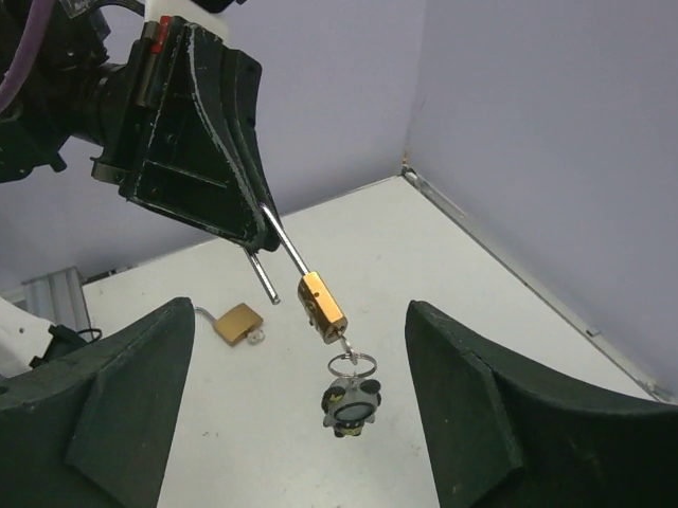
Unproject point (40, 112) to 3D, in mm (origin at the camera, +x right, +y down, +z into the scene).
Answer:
(-191, -91, 280)

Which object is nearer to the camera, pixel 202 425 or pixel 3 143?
pixel 3 143

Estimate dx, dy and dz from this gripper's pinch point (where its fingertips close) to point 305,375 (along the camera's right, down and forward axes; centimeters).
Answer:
(-3.8, 16.5, 54.4)

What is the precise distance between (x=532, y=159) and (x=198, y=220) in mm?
693

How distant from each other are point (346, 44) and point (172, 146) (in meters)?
0.68

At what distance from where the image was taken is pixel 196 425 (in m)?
0.63

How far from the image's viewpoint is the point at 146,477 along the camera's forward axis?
0.10 meters

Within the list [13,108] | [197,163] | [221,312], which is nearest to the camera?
[197,163]

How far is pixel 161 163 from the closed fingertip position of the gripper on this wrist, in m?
0.14

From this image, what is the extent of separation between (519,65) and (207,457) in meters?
0.74

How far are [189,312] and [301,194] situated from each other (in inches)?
34.34

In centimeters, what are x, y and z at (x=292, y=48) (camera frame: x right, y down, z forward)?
(-7.9, -35.0, 77.5)

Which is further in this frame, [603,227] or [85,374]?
[603,227]

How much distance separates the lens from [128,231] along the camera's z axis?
836 millimetres

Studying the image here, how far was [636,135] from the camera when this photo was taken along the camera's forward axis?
626 mm

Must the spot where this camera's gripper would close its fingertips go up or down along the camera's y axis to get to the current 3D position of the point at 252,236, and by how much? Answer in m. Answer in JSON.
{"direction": "up", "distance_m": 0.026}

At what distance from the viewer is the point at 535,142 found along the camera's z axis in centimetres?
76.8

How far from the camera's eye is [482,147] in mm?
877

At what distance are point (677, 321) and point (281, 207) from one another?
71.0 cm

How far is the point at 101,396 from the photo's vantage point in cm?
7.9

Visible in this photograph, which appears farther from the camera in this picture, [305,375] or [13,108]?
[305,375]

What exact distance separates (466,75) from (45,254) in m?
0.82

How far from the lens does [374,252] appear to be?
2.910 ft

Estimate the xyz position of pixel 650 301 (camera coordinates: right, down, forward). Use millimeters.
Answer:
(448, 68, 687)

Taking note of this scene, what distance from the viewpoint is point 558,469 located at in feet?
0.21

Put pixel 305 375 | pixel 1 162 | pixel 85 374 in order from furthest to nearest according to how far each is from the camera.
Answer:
pixel 305 375, pixel 1 162, pixel 85 374

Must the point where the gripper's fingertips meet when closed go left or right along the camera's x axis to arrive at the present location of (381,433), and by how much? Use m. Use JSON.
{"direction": "right", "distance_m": 0.071}
